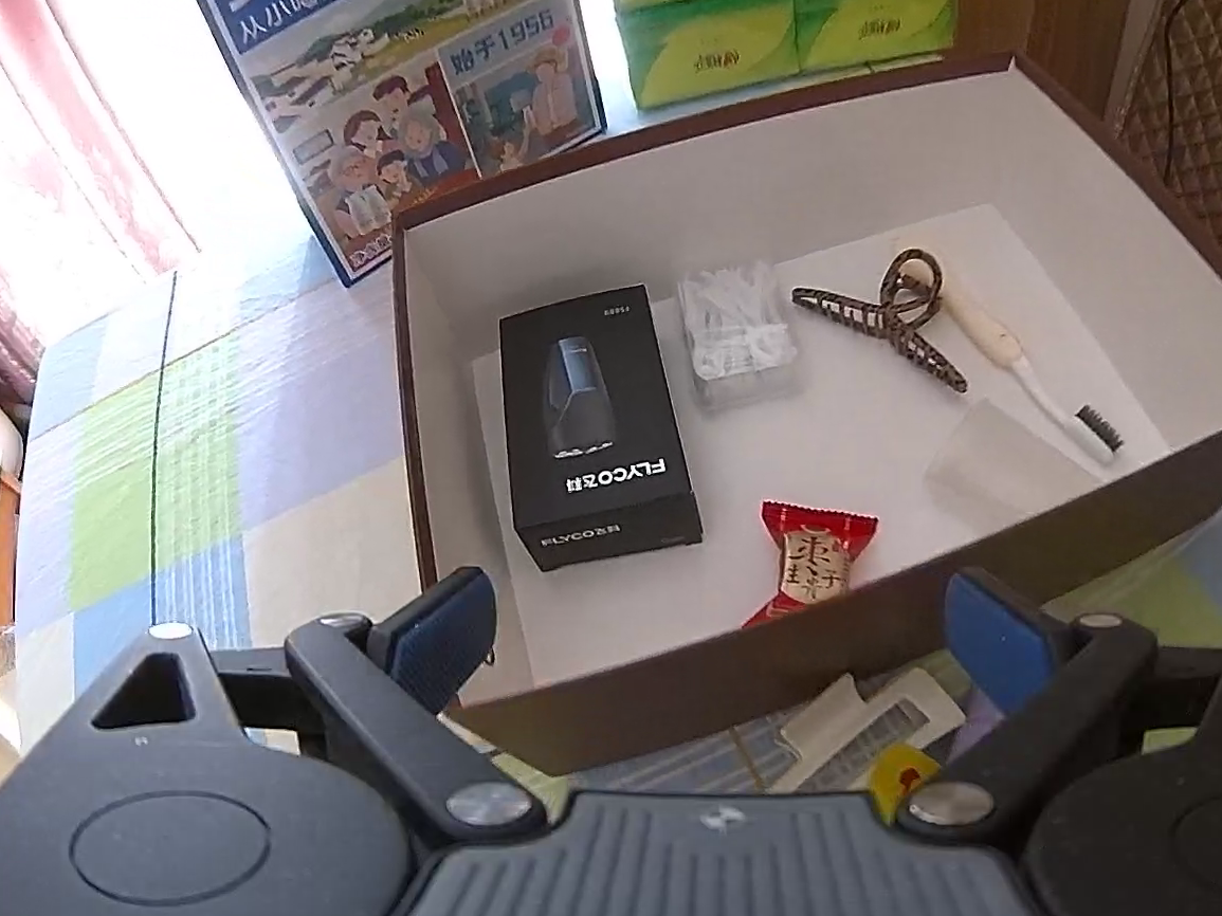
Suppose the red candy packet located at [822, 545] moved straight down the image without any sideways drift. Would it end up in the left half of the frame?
No
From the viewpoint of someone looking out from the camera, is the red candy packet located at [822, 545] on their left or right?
Right
